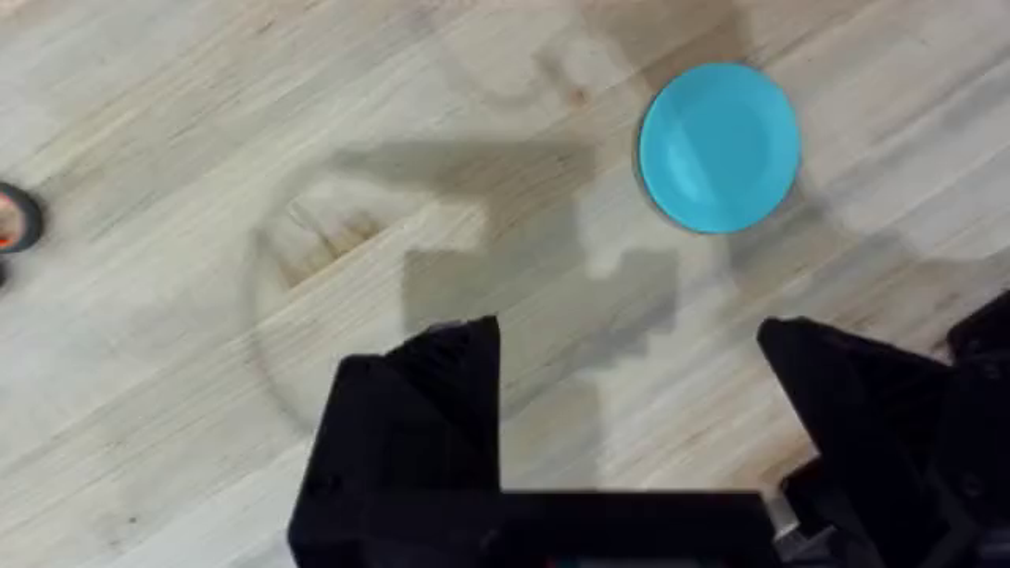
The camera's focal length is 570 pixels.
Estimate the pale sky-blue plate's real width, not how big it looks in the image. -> 115 millimeters.
